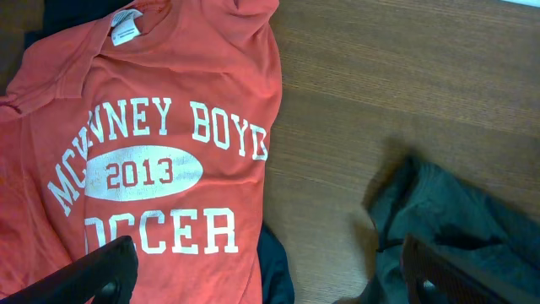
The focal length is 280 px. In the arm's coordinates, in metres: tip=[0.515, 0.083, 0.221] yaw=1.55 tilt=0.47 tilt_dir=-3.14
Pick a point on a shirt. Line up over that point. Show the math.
Shirt: pixel (137, 118)
Spot straight below the gripper: (272, 184)
Gap right in the picture ≈ -0.148 m
Gap up in the picture ≈ 0.072 m
Picture right, in the arm's axes = (cos(yaw), sin(yaw)) = (cos(1.55), sin(1.55)) = (0.021, 1.000)
Picture up, in the arm's axes = (-sin(yaw), cos(yaw)) = (-1.000, 0.021)
Move = gap right * picture right + gap up * picture up = -0.148 * (0.021, 1.000) + 0.072 * (-1.000, 0.021) = (-0.075, -0.146) m
Target = tip + move = (0.515, 0.083) + (-0.075, -0.146) = (0.440, -0.063) m
Length of the move = sqrt((-0.075)^2 + (-0.146)^2) = 0.164 m
Lined up before moving (within 0.02 m)? 0.164 >= 0.02, so no
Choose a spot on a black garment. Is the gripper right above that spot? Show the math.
Black garment: pixel (278, 290)
Spot straight below the gripper: (272, 184)
Gap right in the picture ≈ 0.009 m
Gap up in the picture ≈ -0.119 m
Picture right, in the arm's axes = (cos(yaw), sin(yaw)) = (cos(1.55), sin(1.55)) = (0.021, 1.000)
Picture up, in the arm's axes = (-sin(yaw), cos(yaw)) = (-1.000, 0.021)
Move = gap right * picture right + gap up * picture up = 0.009 * (0.021, 1.000) + (-0.119) * (-1.000, 0.021) = (0.119, 0.007) m
Target = tip + move = (0.515, 0.083) + (0.119, 0.007) = (0.634, 0.090) m
Length of the move = sqrt(0.119^2 + 0.007^2) = 0.119 m
Lined up (within 0.02 m)? 0.119 >= 0.02, so no
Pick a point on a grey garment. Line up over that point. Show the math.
Grey garment: pixel (430, 207)
Spot straight below the gripper: (272, 184)
Gap right in the picture ≈ 0.183 m
Gap up in the picture ≈ -0.023 m
Picture right, in the arm's axes = (cos(yaw), sin(yaw)) = (cos(1.55), sin(1.55)) = (0.021, 1.000)
Picture up, in the arm's axes = (-sin(yaw), cos(yaw)) = (-1.000, 0.021)
Move = gap right * picture right + gap up * picture up = 0.183 * (0.021, 1.000) + (-0.023) * (-1.000, 0.021) = (0.027, 0.183) m
Target = tip + move = (0.515, 0.083) + (0.027, 0.183) = (0.542, 0.266) m
Length of the move = sqrt(0.027^2 + 0.183^2) = 0.185 m
Lined up before moving (within 0.02 m)? 0.185 >= 0.02, so no
